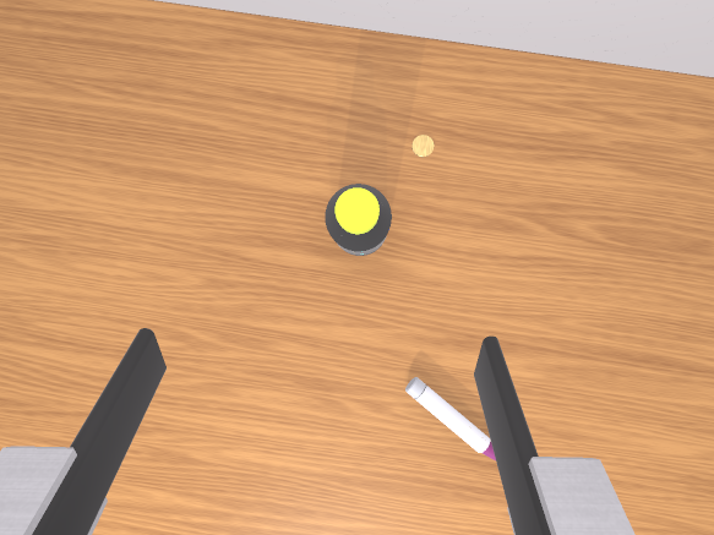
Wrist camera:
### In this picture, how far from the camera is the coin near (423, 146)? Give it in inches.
Approximately 15.7in.

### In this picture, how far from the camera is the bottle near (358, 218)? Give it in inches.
Approximately 11.5in.

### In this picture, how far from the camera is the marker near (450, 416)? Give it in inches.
Approximately 14.9in.

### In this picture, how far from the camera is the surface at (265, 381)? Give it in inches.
Approximately 15.7in.

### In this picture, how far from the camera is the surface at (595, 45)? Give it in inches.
Approximately 25.5in.

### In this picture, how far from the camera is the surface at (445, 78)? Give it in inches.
Approximately 15.8in.

